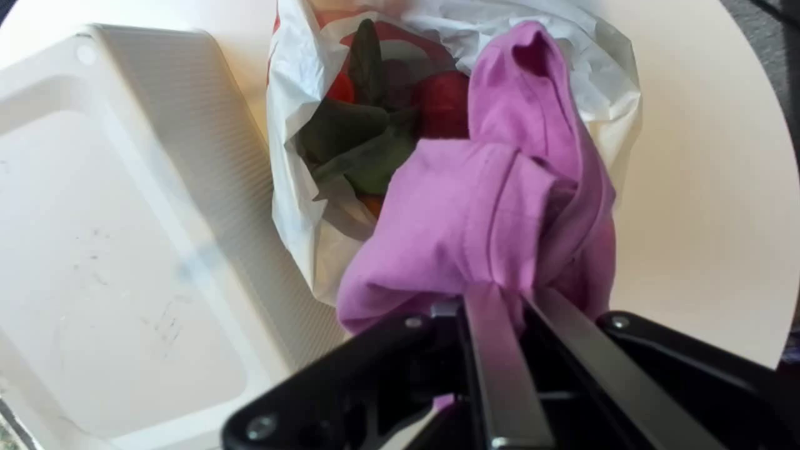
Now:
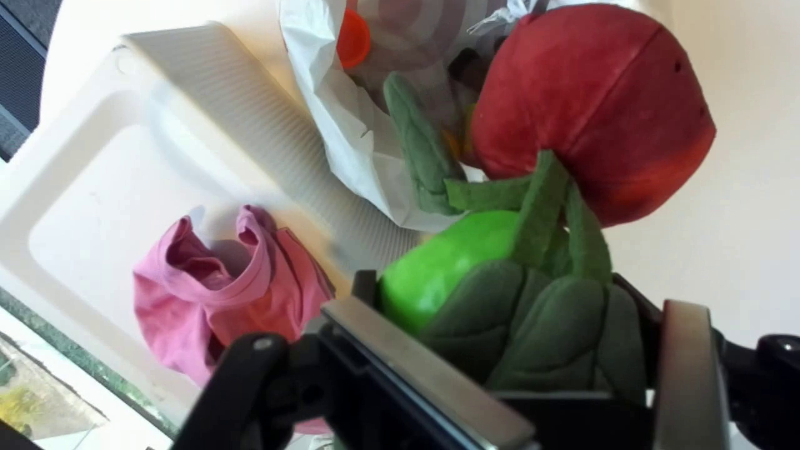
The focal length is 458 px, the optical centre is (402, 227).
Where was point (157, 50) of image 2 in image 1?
[124, 49]
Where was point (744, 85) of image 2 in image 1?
[670, 255]
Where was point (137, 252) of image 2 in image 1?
[31, 237]
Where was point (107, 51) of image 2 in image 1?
[69, 35]
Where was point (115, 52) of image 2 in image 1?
[77, 38]
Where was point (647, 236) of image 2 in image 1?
hidden
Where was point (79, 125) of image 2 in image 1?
[13, 94]
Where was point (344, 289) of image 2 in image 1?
hidden
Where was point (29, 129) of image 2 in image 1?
out of view
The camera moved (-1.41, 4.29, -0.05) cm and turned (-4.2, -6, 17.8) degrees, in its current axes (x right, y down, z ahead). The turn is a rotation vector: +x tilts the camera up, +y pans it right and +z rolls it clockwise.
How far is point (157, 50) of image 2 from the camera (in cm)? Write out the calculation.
Same point in image 1: (124, 49)
Lens distortion: small
Without the rotation = (124, 49) rotated by (4.2, 6, -17.8) degrees = (136, 106)
Disparity in y = 106 - 50 = 56 px
Pixels from centre = 106 - 227 = -121 px
Depth = (focal length * move down - pixels from centre * move ahead) / disparity = (458 * 4.29 - (-121) * (-0.05)) / 56 = (1964.82 - 6.05) / 56 = 1958.77 / 56 = 35.0 cm
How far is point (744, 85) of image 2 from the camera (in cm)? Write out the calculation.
Same point in image 1: (670, 255)
Lens distortion: small
Without the rotation = (670, 255) rotated by (4.2, 6, -17.8) degrees = (730, 125)
Disparity in y = 125 - 85 = 40 px
Pixels from centre = 125 - 227 = -102 px
Depth = (focal length * move down - pixels from centre * move ahead) / disparity = (458 * 4.29 - (-102) * (-0.05)) / 40 = (1964.82 - 5.1) / 40 = 1959.72 / 40 = 49.0 cm
